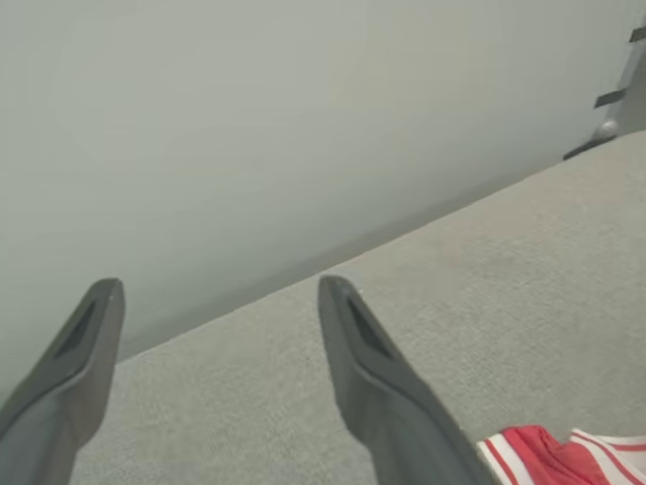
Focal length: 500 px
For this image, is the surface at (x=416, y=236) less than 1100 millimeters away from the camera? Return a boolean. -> True
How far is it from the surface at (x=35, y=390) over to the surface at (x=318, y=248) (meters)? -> It's about 0.629 meters.
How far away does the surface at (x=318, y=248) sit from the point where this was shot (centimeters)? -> It's 69.4 centimeters away.
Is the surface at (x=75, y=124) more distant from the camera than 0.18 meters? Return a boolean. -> True
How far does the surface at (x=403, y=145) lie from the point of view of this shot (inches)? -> Approximately 26.1 inches.
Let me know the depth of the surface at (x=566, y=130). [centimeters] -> Looks like 83.6 centimeters.
